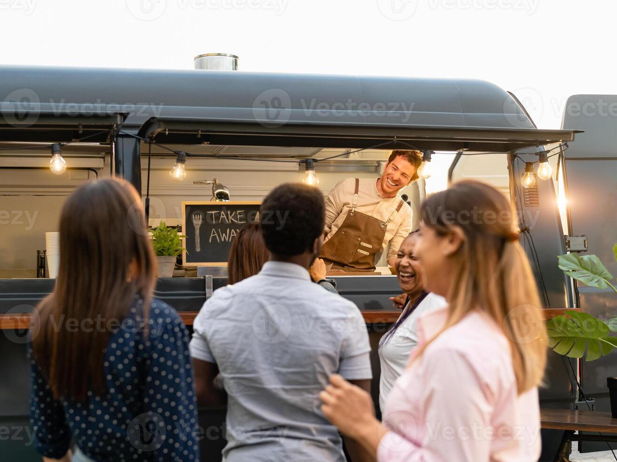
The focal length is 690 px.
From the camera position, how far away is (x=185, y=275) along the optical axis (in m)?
5.23

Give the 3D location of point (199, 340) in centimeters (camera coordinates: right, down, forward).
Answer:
(-34, 34, 213)

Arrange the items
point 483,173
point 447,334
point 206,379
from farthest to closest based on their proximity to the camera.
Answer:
point 483,173
point 206,379
point 447,334

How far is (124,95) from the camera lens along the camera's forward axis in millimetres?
4657

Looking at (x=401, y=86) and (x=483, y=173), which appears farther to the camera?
(x=483, y=173)

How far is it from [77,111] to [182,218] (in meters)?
1.33

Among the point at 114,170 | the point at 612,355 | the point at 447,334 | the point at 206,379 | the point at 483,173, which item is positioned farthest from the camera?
the point at 483,173

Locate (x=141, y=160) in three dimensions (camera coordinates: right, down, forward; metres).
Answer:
(-1.87, -0.78, 7.70)

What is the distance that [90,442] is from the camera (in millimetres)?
1782

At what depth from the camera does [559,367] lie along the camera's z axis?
16.3ft

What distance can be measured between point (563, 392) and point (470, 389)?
4034 millimetres

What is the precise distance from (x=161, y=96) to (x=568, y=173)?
11.0 ft

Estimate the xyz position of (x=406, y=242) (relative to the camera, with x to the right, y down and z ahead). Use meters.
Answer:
(0.49, 0.06, 3.42)

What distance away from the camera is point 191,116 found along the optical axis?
471cm

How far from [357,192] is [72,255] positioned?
436cm

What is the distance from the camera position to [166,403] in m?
1.76

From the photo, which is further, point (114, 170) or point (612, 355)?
point (612, 355)

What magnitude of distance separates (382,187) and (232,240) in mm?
1389

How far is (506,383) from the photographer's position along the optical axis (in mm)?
1336

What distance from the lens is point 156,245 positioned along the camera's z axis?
471 centimetres

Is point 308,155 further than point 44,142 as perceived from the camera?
Yes

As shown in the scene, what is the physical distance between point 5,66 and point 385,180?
9.96ft

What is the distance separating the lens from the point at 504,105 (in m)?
5.20
